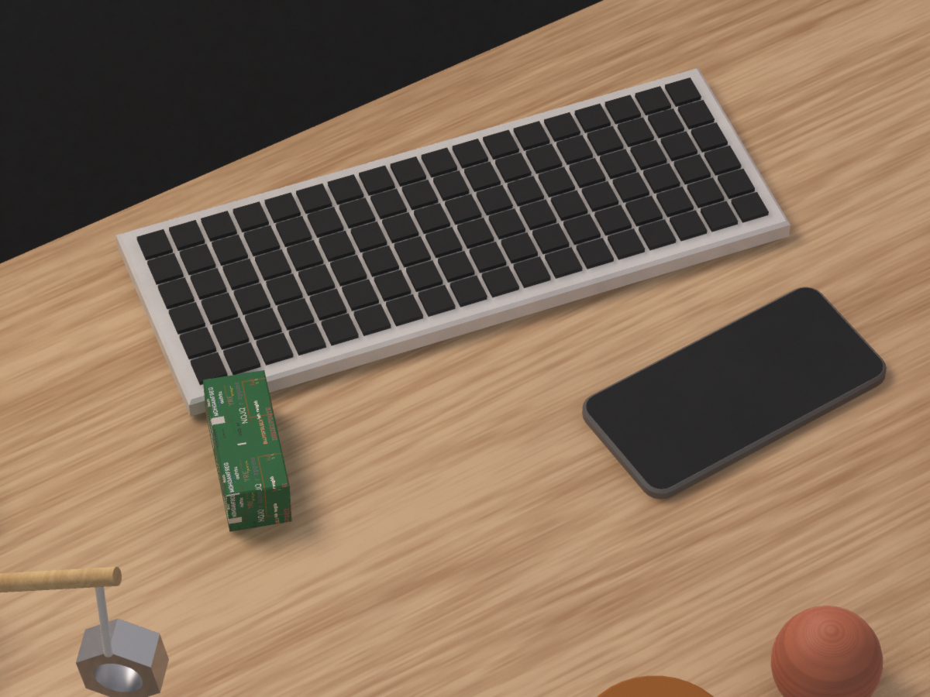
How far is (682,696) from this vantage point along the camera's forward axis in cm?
169.5

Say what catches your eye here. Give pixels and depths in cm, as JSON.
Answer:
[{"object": "ball", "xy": [826, 655], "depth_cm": 176.0}, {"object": "keyboard", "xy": [450, 237], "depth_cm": 197.8}]

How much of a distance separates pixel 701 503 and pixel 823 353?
12.0cm

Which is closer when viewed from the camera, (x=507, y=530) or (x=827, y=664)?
(x=827, y=664)

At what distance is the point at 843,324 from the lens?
1951 mm

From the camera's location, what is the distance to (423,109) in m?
2.06

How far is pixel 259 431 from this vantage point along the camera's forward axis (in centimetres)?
187.2

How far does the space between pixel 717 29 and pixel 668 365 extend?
0.27 metres

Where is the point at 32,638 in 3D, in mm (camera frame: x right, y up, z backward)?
(-224, -151, -1830)

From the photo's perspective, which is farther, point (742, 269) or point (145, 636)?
point (742, 269)

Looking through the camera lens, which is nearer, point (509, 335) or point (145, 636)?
point (145, 636)

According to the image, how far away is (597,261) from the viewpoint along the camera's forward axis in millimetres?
1968

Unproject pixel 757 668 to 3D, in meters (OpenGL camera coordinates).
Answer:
(0.151, -0.166, -1.819)

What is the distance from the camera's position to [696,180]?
2.01m

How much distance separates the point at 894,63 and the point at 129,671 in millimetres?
802

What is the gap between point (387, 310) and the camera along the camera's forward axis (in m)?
1.95

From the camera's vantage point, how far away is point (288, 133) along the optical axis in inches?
97.98

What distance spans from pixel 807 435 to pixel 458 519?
19.8cm
